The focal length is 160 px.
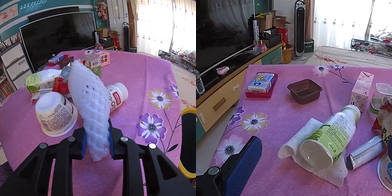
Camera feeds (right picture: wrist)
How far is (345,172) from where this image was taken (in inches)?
7.97

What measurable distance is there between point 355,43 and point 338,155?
2.631 meters

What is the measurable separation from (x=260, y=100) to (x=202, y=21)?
4.353 feet

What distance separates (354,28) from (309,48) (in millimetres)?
924

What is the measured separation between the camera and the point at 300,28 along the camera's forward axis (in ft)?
7.506

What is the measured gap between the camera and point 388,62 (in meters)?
1.931

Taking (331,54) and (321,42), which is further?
(321,42)

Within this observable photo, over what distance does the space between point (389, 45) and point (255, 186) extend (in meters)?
2.719

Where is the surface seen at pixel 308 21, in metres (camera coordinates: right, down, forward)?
(0.209, -1.370, 2.537)

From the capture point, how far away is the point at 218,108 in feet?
4.083

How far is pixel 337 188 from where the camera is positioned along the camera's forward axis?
0.199 meters

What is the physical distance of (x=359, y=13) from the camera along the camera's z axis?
230.1cm

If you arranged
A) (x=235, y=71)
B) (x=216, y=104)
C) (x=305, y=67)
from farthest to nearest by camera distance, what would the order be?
1. (x=235, y=71)
2. (x=216, y=104)
3. (x=305, y=67)

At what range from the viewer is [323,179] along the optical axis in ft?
0.704

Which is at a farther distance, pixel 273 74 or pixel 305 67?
pixel 305 67

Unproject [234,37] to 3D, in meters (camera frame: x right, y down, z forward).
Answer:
(-0.727, -0.697, 1.623)

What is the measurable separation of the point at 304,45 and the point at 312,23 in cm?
55.2

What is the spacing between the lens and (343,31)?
258.0 centimetres

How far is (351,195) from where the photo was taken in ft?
0.604

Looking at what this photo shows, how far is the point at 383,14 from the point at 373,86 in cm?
261.3

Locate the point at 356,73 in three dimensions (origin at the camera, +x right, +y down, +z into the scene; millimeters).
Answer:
(200, -79, 466)

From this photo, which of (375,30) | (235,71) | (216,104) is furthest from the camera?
(375,30)

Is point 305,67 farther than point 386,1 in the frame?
No
